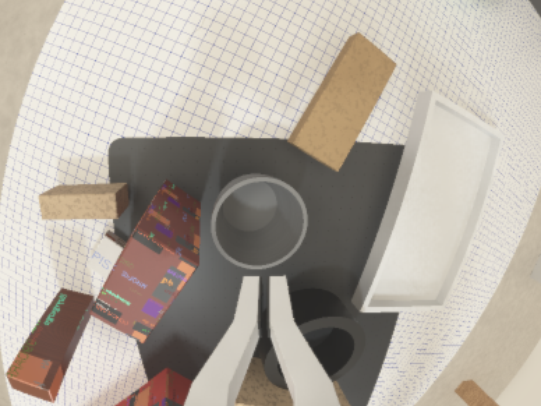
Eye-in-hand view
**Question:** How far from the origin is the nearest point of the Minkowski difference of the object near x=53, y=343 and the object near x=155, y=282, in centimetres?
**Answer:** 7.6 centimeters

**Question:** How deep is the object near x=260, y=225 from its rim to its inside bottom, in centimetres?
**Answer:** 4.7 centimeters

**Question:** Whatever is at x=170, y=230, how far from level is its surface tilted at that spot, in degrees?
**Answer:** 90°

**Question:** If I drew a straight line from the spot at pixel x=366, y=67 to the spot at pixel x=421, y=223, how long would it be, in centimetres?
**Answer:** 17.1 centimeters

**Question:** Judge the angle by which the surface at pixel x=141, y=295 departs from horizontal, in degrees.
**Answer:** 0°

